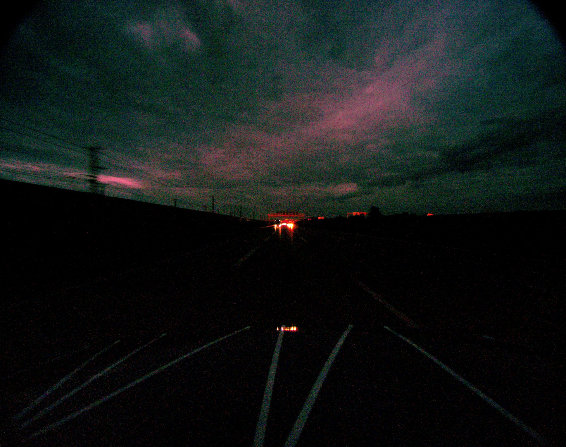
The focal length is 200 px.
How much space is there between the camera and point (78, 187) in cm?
3163

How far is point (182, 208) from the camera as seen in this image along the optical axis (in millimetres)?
41724

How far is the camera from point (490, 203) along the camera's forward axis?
114 ft

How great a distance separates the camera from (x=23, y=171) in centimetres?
2686

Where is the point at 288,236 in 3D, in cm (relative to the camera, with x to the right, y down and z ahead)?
(59, 138, 2474)

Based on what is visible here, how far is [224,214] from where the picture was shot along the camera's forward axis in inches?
2757

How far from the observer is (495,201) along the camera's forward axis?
3413cm

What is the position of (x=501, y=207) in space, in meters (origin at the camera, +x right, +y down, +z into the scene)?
(37.04, -3.05, 33.95)

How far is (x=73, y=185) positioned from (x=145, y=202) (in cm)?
1262

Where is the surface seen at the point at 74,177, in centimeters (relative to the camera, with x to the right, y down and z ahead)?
(-3059, -701, 2901)

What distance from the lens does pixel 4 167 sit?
22.7 meters

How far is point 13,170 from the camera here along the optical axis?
84.7ft

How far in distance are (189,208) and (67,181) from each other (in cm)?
1866

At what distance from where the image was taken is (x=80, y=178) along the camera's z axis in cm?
3145
